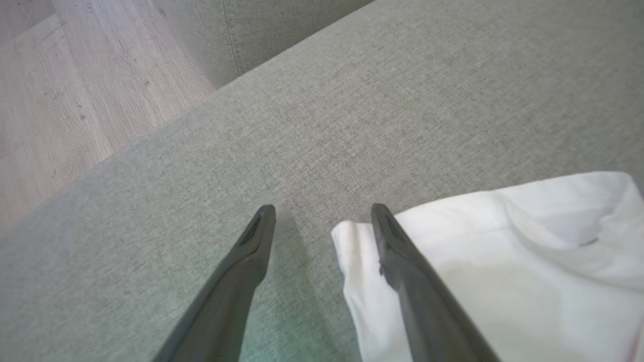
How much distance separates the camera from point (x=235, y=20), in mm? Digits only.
220
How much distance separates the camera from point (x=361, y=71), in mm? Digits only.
132
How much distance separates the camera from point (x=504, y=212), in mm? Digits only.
100
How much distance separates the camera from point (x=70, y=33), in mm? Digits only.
569
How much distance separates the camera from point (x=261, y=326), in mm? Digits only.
100
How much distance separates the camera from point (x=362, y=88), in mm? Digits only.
129
